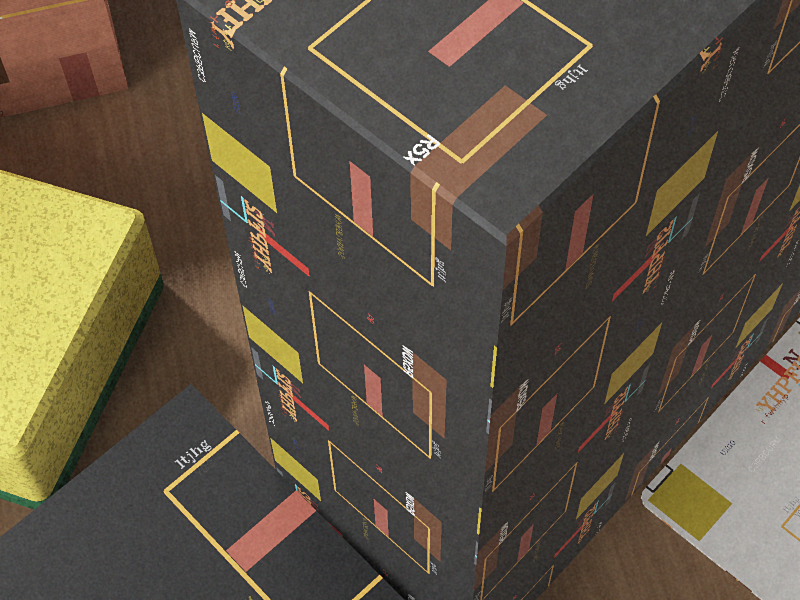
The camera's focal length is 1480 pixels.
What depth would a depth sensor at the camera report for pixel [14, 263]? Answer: 36.6 centimeters
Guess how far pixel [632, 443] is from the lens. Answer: 32.8 centimeters
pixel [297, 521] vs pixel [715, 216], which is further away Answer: Pixel [297, 521]
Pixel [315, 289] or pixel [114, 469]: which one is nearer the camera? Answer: Pixel [315, 289]
